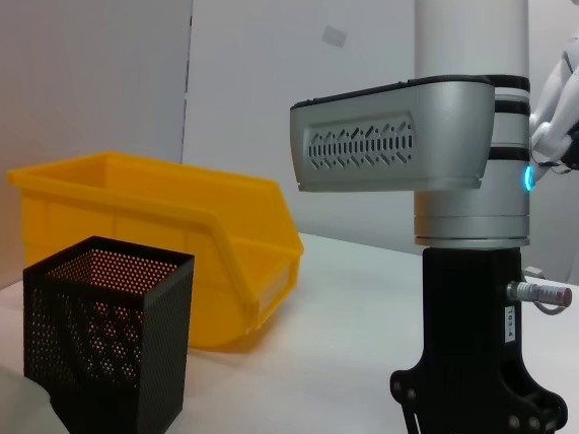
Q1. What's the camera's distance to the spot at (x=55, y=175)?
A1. 53.8 cm

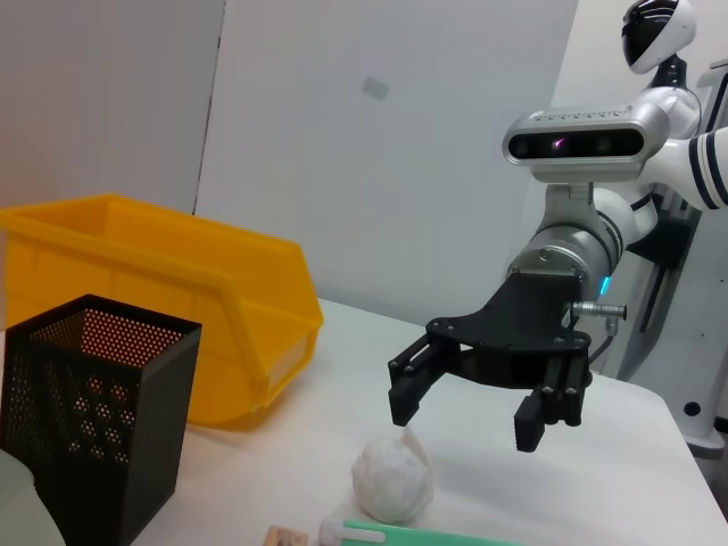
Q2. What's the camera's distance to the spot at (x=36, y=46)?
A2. 54.2 cm

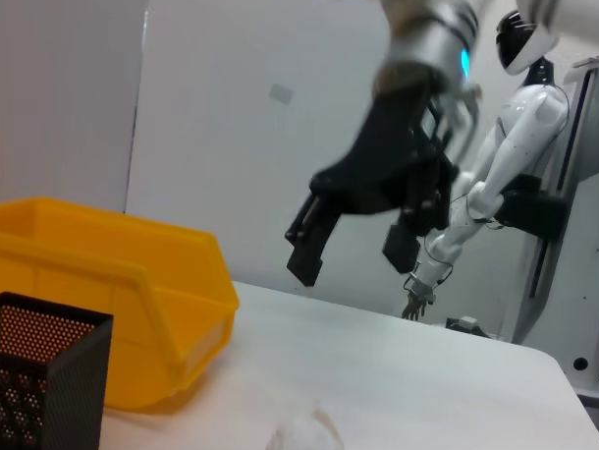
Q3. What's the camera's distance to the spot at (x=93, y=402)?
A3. 35.1 cm

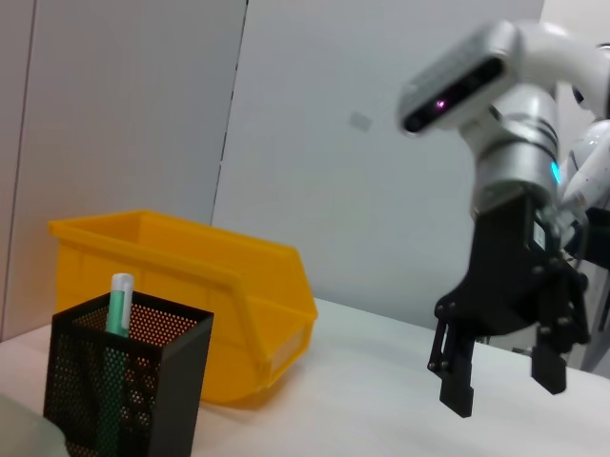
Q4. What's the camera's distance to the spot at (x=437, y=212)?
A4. 83.9 cm

